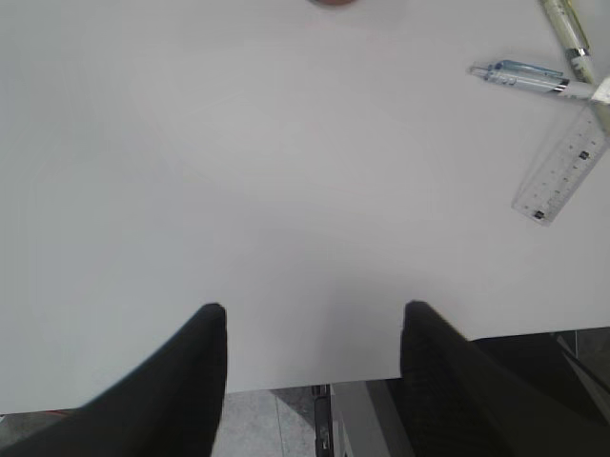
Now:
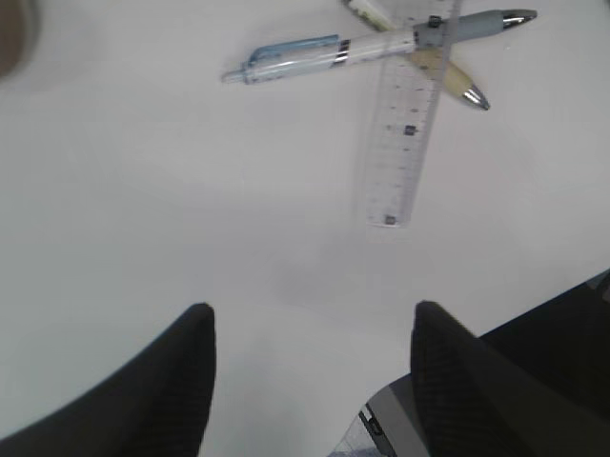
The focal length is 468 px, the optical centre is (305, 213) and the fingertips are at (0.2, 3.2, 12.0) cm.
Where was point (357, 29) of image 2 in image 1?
[569, 77]
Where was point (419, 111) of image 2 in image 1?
[596, 145]
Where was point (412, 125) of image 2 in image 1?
[587, 152]
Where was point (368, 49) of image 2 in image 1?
[578, 91]
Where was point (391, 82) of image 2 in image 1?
[586, 117]
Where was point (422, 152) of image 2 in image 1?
[585, 174]
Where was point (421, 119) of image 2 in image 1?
[595, 150]
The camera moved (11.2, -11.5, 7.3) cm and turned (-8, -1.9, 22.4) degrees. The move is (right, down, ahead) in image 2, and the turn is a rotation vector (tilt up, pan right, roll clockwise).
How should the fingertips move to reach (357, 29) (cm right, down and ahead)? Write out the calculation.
Match in image 1: (569, 77)
Lens distortion: small
Without the rotation = (569, 77) rotated by (8, 1.9, -22.4) degrees = (517, -103)
Parallax in x = 517 − 357 = 160 px
Pixels from centre = 517 − 305 = 212 px
Depth = (focal length × move right − pixels from centre × move ahead) ÷ parallax = (468 × 11.2 − 212 × 7.3) ÷ 160 = (5241.6 − 1547.6) ÷ 160 = 3694 ÷ 160 = 23.1 cm
Right of the camera = (x − centre x) × depth ÷ focal length = (357 − 305) × 23.1 ÷ 468 = 2.6 cm
Down from the camera = (y − centre y) × depth ÷ focal length = (29 − 213) × 23.1 ÷ 468 = -9.1 cm
Offset = (right, down, depth) − fingertips = (2.6, -9.1, 23.1) − (0.2, 3.2, 12.0) = (2.4, -12.3, 11.1) cm
Would the fingertips close on that exact spot? no
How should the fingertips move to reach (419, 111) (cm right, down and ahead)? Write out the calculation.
Match in image 1: (596, 145)
Lens distortion: small
Without the rotation = (596, 145) rotated by (8, 1.9, -22.4) degrees = (568, -42)
Parallax in y = -42 − 111 = -153 px
Pixels from centre = -42 − 213 = -255 px
Depth = (focal length × move down − pixels from centre × move ahead) ÷ parallax = (468 × (-11.5) − (-255) × 7.3) ÷ (-153) = (-5382 − (-1861.5)) ÷ (-153) = -3520.5 ÷ (-153) = 23.0 cm
Right of the camera = (x − centre x) × depth ÷ focal length = (419 − 305) × 23.0 ÷ 468 = 5.6 cm
Down from the camera = (y − centre y) × depth ÷ focal length = (111 − 213) × 23.0 ÷ 468 = -5.0 cm
Offset = (right, down, depth) − fingertips = (5.6, -5.0, 23.0) − (0.2, 3.2, 12.0) = (5.4, -8.2, 11.0) cm
Would the fingertips close on that exact spot? no
